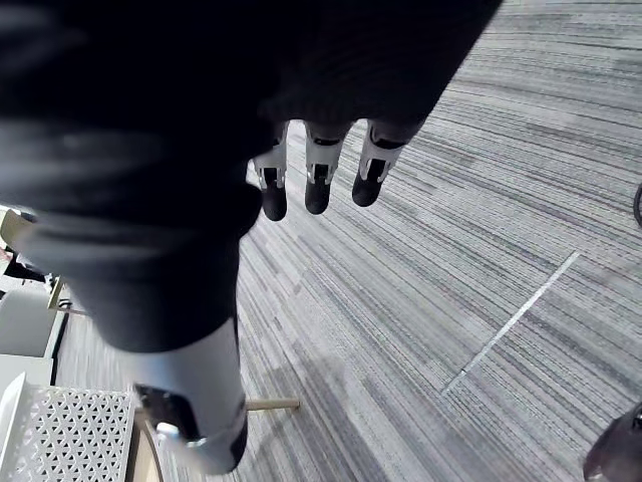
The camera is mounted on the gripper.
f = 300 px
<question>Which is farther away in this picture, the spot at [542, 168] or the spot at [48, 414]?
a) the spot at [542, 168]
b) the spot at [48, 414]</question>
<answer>a) the spot at [542, 168]</answer>
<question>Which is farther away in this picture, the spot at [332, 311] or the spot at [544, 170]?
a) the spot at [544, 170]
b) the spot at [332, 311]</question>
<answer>b) the spot at [332, 311]</answer>
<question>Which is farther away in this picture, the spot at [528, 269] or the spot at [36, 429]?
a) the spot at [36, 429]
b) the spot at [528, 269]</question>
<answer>b) the spot at [528, 269]</answer>
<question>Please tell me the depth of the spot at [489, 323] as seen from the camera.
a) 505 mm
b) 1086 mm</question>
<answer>a) 505 mm</answer>
